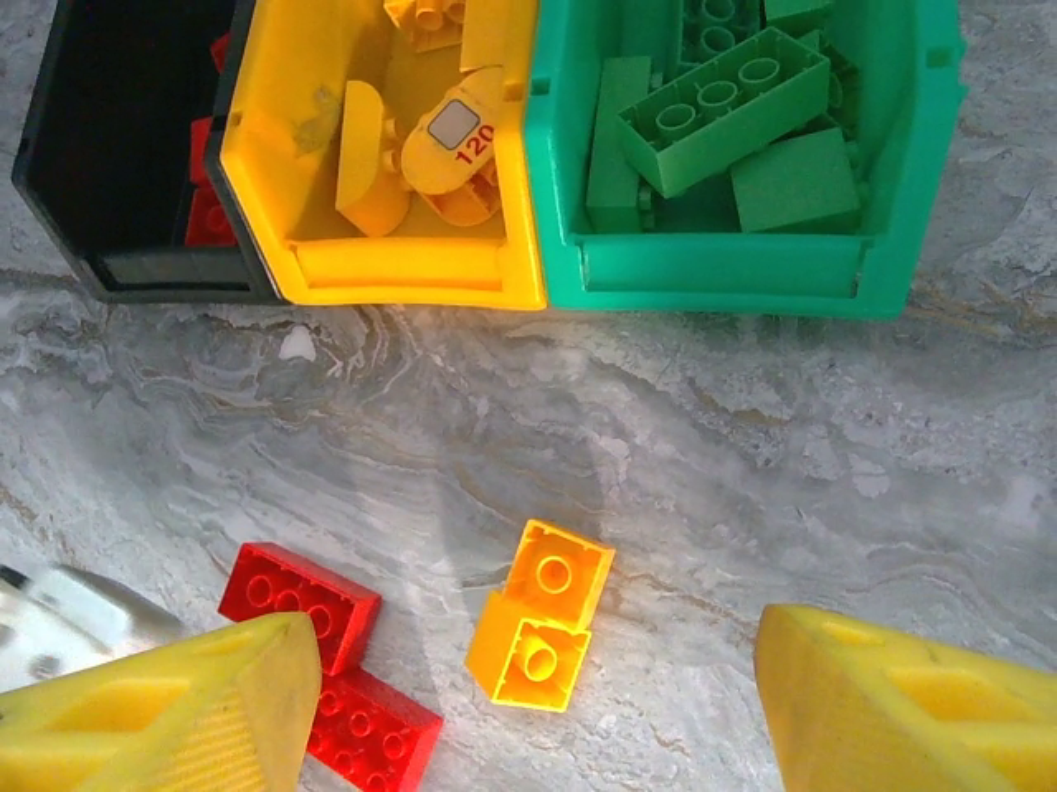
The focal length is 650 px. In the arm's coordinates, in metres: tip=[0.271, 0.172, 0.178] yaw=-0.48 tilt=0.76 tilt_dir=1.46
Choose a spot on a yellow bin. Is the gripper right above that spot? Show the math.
Yellow bin: at (306, 48)
Going straight down, the gripper lands at: (678, 589)
Gap right in the picture ≈ -0.128 m
Gap up in the picture ≈ 0.223 m
Picture right, in the arm's axes = (cos(yaw), sin(yaw)) = (cos(-0.48), sin(-0.48)) = (0.887, -0.462)
Picture up, in the arm's axes = (-sin(yaw), cos(yaw)) = (0.462, 0.887)
Move = gap right × picture right + gap up × picture up = -0.128 × (0.887, -0.462) + 0.223 × (0.462, 0.887) = (-0.011, 0.257) m
Goal = tip + move = (0.271, 0.172) + (-0.011, 0.257) = (0.260, 0.429) m
Distance to move = √((-0.011)² + 0.257²) = 0.257 m
Lined up (within 0.02 m)? 0.257 ≥ 0.02, so no
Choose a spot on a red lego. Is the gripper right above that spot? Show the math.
Red lego: at (273, 578)
Going straight down, the gripper lands at: (678, 589)
Gap right in the picture ≈ -0.167 m
Gap up in the picture ≈ 0.007 m
Picture right, in the arm's axes = (cos(yaw), sin(yaw)) = (cos(-0.48), sin(-0.48)) = (0.887, -0.462)
Picture up, in the arm's axes = (-sin(yaw), cos(yaw)) = (0.462, 0.887)
Move = gap right × picture right + gap up × picture up = -0.167 × (0.887, -0.462) + 0.007 × (0.462, 0.887) = (-0.145, 0.083) m
Goal = tip + move = (0.271, 0.172) + (-0.145, 0.083) = (0.126, 0.255) m
Distance to move = √((-0.145)² + 0.083²) = 0.167 m
Lined up (within 0.02 m)? 0.167 ≥ 0.02, so no
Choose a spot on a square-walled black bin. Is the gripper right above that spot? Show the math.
Square-walled black bin: at (129, 70)
Going straight down, the gripper lands at: (678, 589)
Gap right in the picture ≈ -0.247 m
Gap up in the picture ≈ 0.257 m
Picture right, in the arm's axes = (cos(yaw), sin(yaw)) = (cos(-0.48), sin(-0.48)) = (0.887, -0.462)
Picture up, in the arm's axes = (-sin(yaw), cos(yaw)) = (0.462, 0.887)
Move = gap right × picture right + gap up × picture up = -0.247 × (0.887, -0.462) + 0.257 × (0.462, 0.887) = (-0.100, 0.342) m
Goal = tip + move = (0.271, 0.172) + (-0.100, 0.342) = (0.171, 0.514) m
Distance to move = √((-0.100)² + 0.342²) = 0.356 m
Lined up (within 0.02 m)? 0.356 ≥ 0.02, so no
